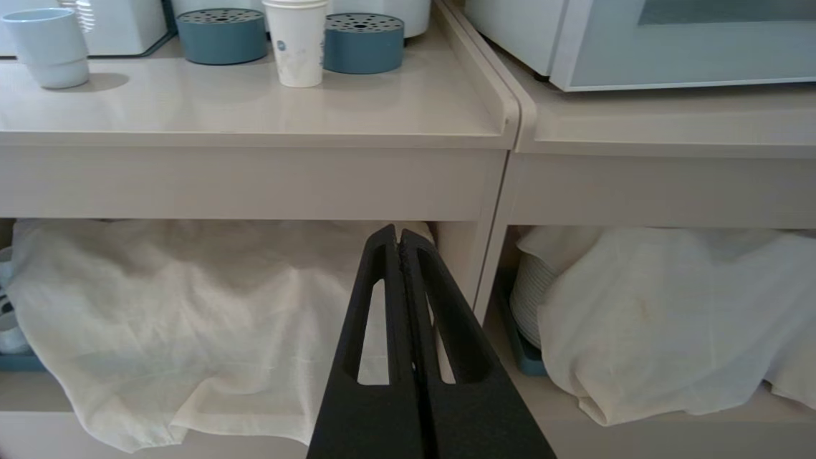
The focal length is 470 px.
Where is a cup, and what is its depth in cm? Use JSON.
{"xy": [50, 45], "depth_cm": 51.9}
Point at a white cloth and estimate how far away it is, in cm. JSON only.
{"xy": [180, 312], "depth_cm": 74.7}
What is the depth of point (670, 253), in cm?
67.8
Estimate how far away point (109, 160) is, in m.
0.47
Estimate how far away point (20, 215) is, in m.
0.53
